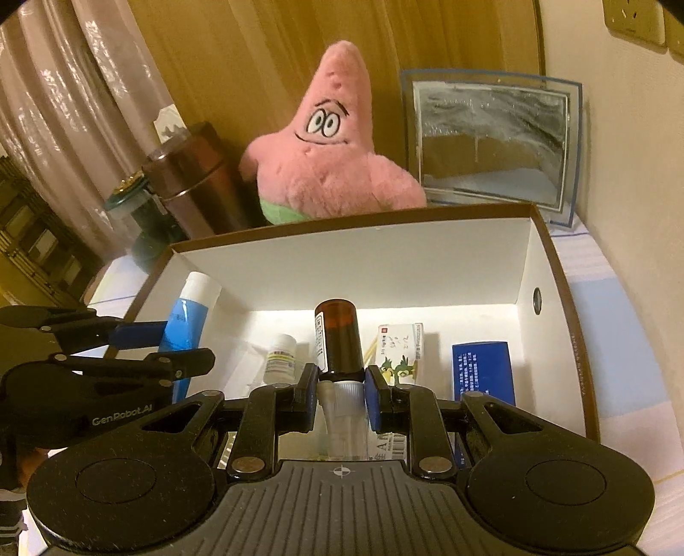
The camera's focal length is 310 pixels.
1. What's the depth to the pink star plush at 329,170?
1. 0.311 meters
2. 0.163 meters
1
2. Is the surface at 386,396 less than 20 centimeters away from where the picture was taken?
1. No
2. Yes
2
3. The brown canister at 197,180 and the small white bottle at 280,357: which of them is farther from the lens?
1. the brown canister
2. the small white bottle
1
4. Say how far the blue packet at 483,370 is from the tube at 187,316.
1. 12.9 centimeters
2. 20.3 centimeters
2
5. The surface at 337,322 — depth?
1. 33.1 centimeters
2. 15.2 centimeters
2
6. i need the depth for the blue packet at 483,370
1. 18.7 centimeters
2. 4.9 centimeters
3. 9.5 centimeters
1
